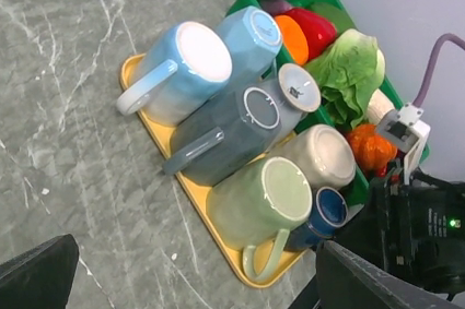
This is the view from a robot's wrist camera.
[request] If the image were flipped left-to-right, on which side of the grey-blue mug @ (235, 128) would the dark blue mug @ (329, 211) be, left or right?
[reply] Left.
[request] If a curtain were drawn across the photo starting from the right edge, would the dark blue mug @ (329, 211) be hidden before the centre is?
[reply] Yes.
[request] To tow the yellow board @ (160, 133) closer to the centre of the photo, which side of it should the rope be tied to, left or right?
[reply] Right.
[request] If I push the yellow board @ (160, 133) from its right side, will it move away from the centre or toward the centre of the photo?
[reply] Away from the centre.
